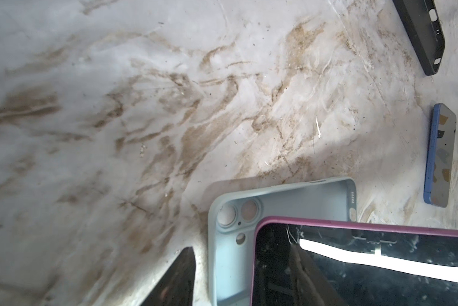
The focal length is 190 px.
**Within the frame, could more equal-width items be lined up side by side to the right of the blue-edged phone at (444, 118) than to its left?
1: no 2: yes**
1

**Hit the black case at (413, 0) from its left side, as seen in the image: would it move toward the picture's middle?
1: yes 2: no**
2

